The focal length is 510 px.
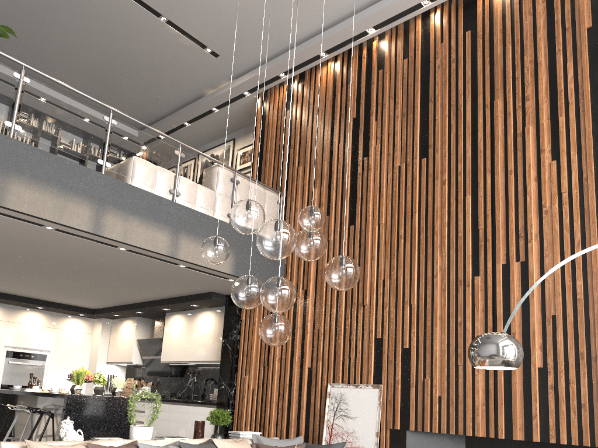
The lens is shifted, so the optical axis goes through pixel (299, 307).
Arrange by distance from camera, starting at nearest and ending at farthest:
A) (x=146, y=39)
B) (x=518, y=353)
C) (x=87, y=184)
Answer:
(x=518, y=353)
(x=87, y=184)
(x=146, y=39)

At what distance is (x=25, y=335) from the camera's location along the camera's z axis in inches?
343

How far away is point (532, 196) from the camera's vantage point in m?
4.76

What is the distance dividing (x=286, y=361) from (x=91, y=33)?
5.14m

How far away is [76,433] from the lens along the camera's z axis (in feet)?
14.4

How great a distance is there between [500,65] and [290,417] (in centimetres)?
448

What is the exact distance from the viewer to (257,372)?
671 centimetres

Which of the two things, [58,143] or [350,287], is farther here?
[58,143]

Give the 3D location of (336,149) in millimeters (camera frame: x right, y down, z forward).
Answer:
(469, -1995, 6468)

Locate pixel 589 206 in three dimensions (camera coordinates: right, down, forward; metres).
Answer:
(2.50, -0.87, 4.41)

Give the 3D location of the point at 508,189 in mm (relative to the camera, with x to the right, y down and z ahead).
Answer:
(2023, -1140, 4938)

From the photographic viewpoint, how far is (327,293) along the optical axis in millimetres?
6160

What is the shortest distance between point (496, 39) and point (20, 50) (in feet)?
21.2

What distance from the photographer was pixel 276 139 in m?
7.32

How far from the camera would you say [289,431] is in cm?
615

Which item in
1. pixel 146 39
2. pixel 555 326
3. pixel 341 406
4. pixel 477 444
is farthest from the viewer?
pixel 146 39

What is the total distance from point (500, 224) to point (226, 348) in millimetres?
3845

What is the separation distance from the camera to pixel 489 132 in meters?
5.14

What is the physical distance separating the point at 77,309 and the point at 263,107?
15.4ft

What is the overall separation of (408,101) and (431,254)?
190cm

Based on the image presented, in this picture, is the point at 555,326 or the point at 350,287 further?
the point at 555,326

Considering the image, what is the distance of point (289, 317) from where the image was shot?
21.3 ft

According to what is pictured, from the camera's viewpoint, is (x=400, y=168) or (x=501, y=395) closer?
(x=501, y=395)
